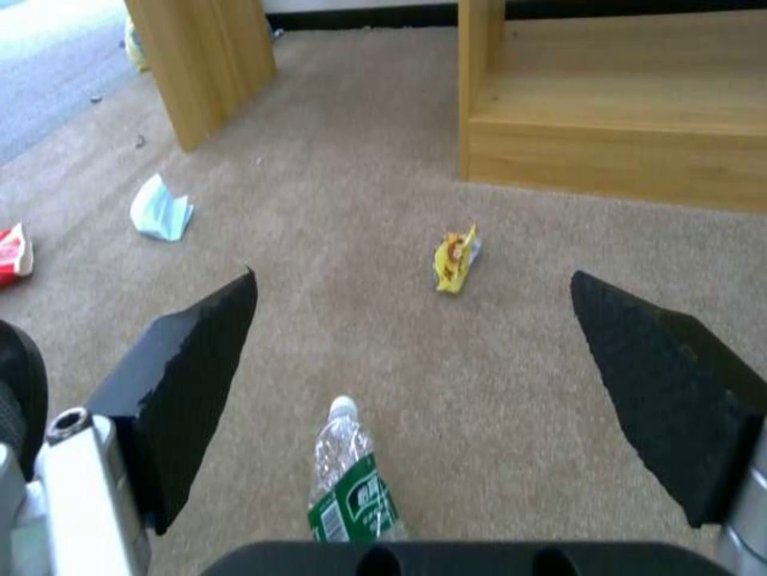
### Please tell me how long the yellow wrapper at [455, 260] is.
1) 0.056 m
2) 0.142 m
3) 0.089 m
3)

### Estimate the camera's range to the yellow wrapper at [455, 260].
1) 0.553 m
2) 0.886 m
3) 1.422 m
1)

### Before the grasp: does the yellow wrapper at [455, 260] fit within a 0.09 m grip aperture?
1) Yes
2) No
1)

